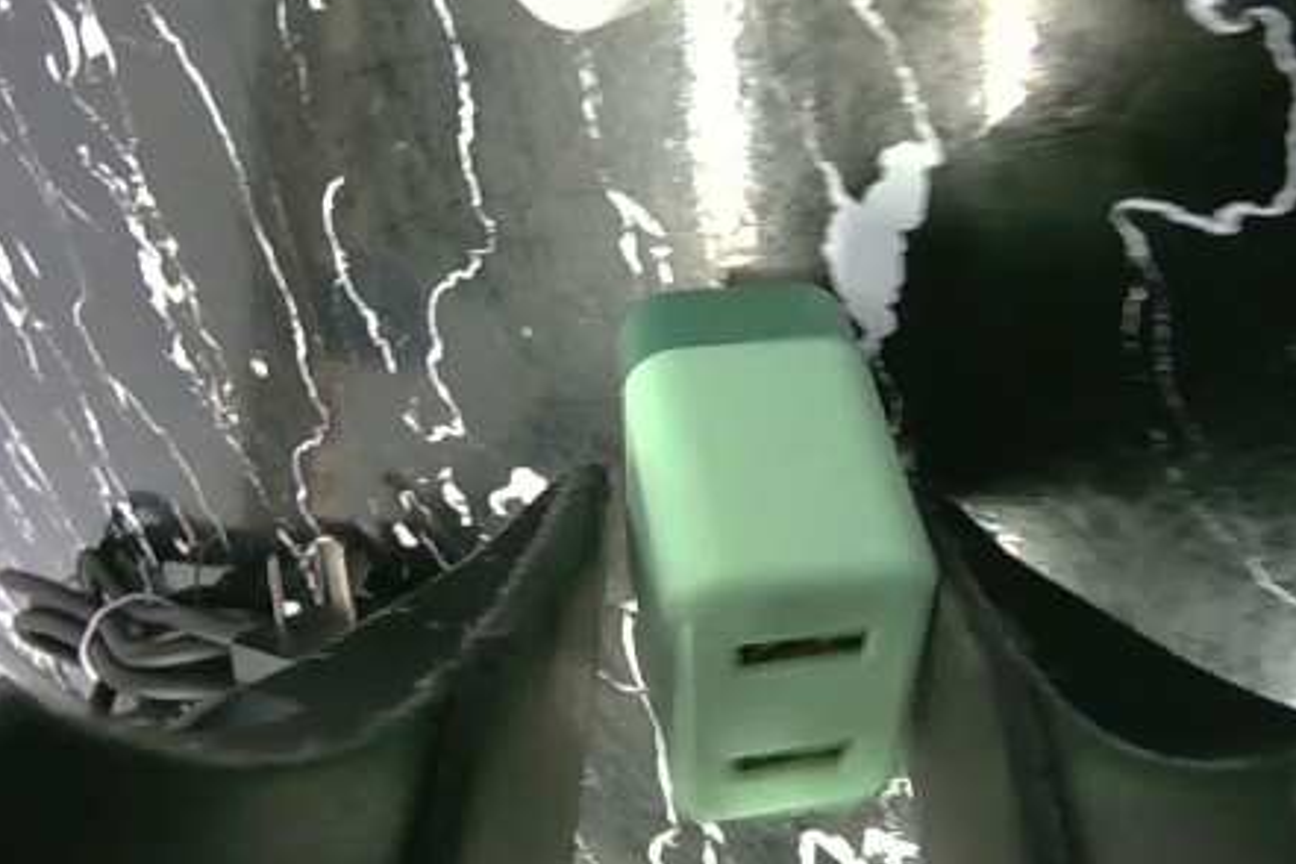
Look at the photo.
Q1. Please estimate the real-world length of the green adapter, taking its longest visible dimension. Report lengths in mm. Answer in a sentence.
A1. In the real world, the longest dimension of the green adapter is about 59 mm.

Q2. Width across the green adapter, please. Report lengths in mm. Answer in a sentence.
A2. The real-world width of the green adapter is close to 27 mm.

Q3. What's the camera depth reading for the green adapter, in mm? Answer in a sentence.
A3. The depth of the green adapter is 103 mm.

